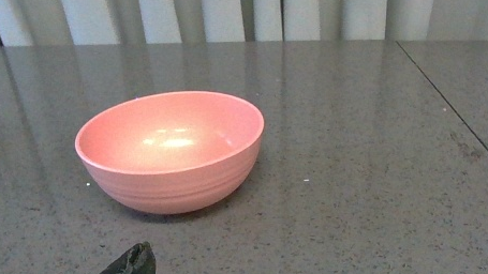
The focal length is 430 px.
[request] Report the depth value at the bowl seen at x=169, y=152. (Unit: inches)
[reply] About 14.8 inches.
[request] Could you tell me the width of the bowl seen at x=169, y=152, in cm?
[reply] Roughly 11.8 centimeters.
